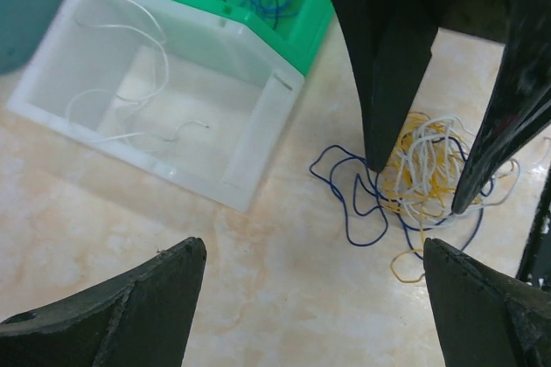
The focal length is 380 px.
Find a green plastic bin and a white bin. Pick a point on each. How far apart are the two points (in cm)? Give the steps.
Green plastic bin: at (292, 34), depth ≈ 29.4 cm
White bin: at (233, 87), depth ≈ 33.9 cm
Difference in the image plane ≈ 6.2 cm
Depth difference = 33.9 - 29.4 = 4.5 cm
Distance = sqrt(difference in the image plane^2 + depth difference^2) = sqrt(6.2^2 + 4.5^2) = 7.7 cm
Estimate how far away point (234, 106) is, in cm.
33.6
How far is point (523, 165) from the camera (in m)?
0.305
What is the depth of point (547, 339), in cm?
7.0
